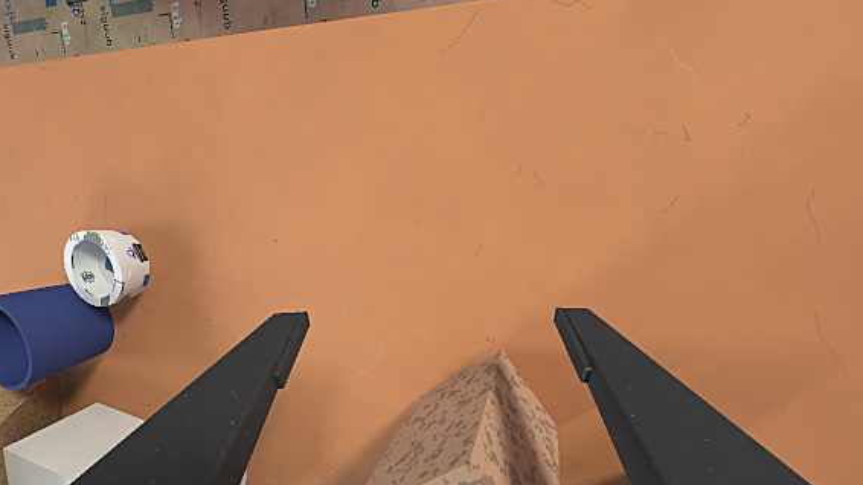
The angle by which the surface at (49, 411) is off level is 55 deg.
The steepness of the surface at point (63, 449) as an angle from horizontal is 90 deg.
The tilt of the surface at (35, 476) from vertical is 90 deg.
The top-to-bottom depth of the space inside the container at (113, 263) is 1 centimetre.
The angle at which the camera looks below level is 71 deg.
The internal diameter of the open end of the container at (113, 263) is 3 centimetres.
